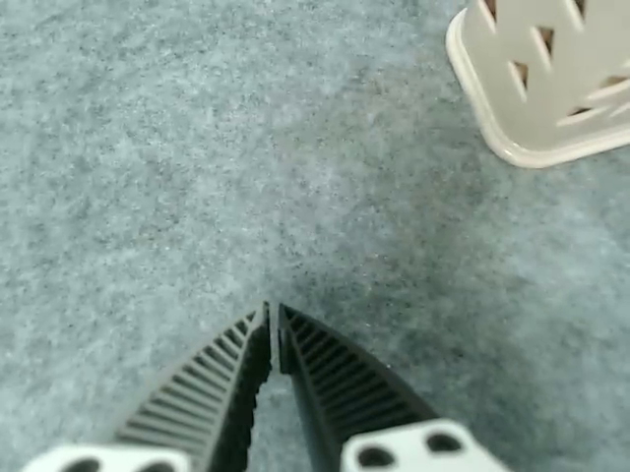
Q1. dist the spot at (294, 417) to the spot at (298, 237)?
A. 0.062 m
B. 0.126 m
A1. A. 0.062 m

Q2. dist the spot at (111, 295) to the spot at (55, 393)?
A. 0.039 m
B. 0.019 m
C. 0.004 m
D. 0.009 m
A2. A. 0.039 m

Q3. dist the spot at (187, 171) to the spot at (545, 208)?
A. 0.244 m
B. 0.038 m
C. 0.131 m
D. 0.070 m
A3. C. 0.131 m

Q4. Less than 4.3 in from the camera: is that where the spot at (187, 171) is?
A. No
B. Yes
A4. A. No

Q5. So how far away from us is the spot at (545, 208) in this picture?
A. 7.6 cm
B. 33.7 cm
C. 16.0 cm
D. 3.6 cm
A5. C. 16.0 cm

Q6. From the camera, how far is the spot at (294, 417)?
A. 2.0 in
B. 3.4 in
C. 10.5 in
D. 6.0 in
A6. D. 6.0 in

